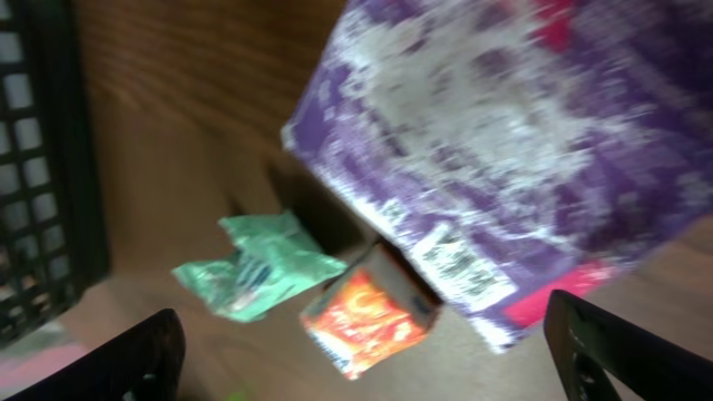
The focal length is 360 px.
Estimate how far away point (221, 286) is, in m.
0.25
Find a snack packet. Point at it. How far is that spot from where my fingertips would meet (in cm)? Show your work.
Where the fingertips would meet: pixel (352, 331), depth ~ 9.5 cm
Snack packet: pixel (370, 318), depth ~ 19.1 cm
Ahead = object depth - fingertip depth = 19.1 - 9.5 = 9.6 cm
Right of the fingertips ~ 0.9 cm
Down from the fingertips ~ 2.8 cm
Distance = sqrt(ahead**2 + right**2 + down**2) = sqrt(9.6**2 + 0.9**2 + 2.8**2) = 10.0 cm
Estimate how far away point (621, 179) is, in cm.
9.4
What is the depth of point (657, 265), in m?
0.14
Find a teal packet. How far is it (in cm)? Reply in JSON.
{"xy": [279, 265], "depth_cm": 21.0}
